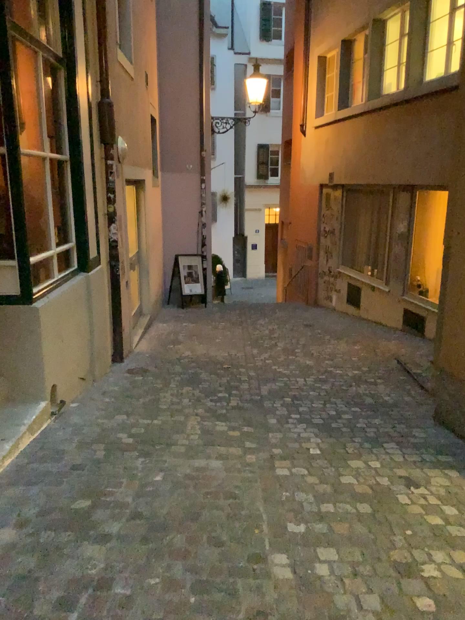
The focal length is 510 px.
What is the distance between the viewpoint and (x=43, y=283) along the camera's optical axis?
3.86 meters

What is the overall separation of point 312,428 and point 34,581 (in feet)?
7.35

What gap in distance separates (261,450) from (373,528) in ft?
3.34

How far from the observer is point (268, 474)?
3.01m

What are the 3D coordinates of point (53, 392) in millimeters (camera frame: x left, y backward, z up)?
(1345, -3881, -673)

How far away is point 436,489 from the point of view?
9.35 ft

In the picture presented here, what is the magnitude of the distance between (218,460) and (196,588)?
120 cm

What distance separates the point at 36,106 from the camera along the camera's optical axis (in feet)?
11.9

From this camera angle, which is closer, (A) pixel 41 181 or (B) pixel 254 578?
(B) pixel 254 578

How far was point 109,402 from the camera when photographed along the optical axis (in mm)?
4223

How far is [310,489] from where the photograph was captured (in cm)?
284

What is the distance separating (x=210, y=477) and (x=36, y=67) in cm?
305

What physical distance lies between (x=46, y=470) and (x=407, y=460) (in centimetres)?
218

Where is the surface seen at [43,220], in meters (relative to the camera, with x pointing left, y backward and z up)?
(1.39, -3.81, 0.61)

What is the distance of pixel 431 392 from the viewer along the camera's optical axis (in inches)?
181

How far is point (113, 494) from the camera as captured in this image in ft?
8.82

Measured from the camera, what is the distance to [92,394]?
4.40 meters

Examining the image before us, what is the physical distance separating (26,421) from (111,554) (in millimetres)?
1555

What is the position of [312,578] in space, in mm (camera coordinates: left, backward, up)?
(-330, -2098, -1124)
